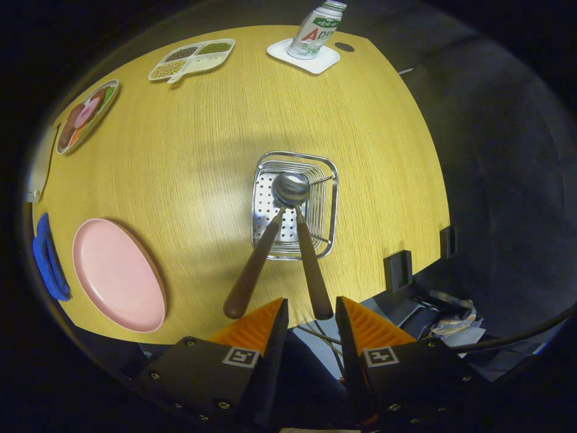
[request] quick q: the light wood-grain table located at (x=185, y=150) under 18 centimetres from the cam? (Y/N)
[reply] N
